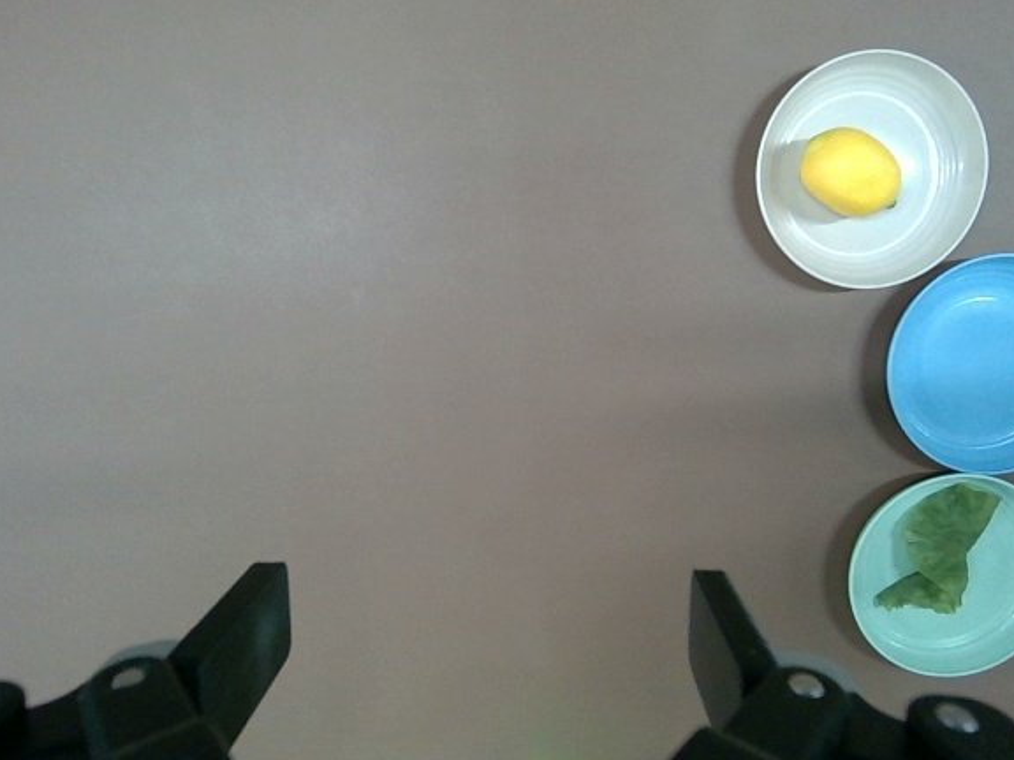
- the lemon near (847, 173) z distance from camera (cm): 53.3
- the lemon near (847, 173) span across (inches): 3.2
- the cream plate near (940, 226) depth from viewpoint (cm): 58.5
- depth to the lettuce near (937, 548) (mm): 628
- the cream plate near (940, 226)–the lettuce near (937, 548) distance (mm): 296
